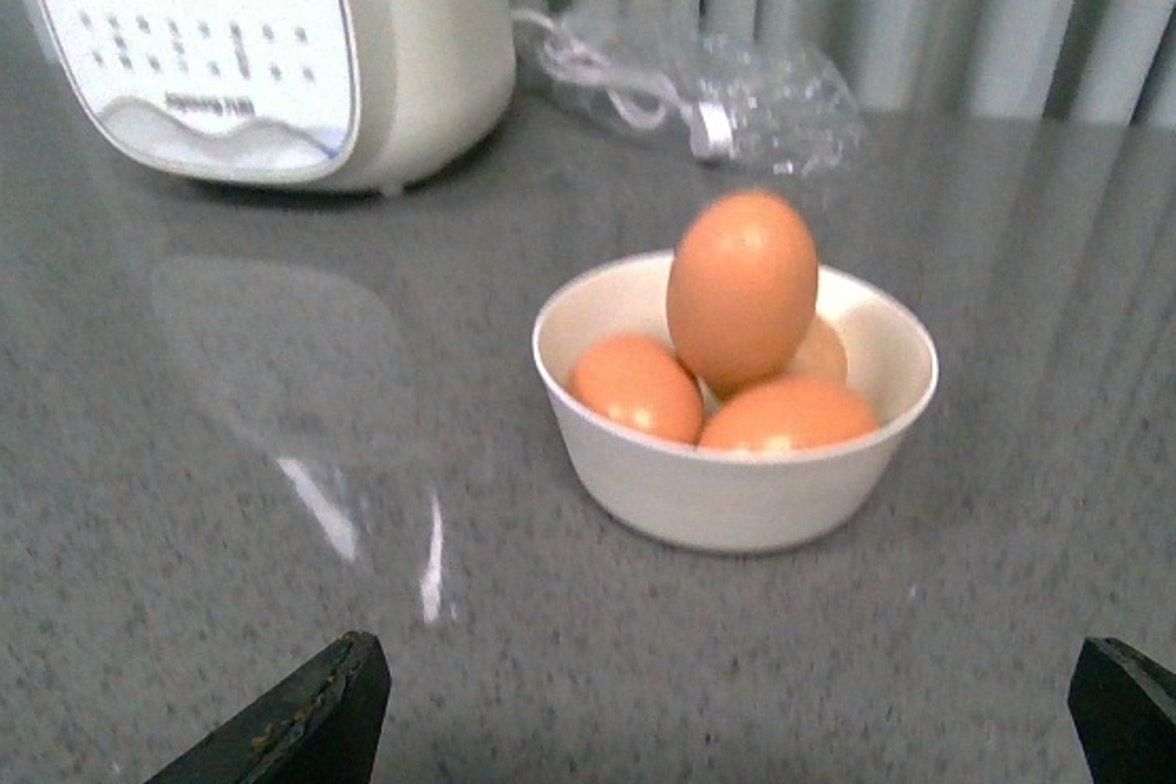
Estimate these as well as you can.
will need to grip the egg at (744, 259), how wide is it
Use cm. 4.2 cm
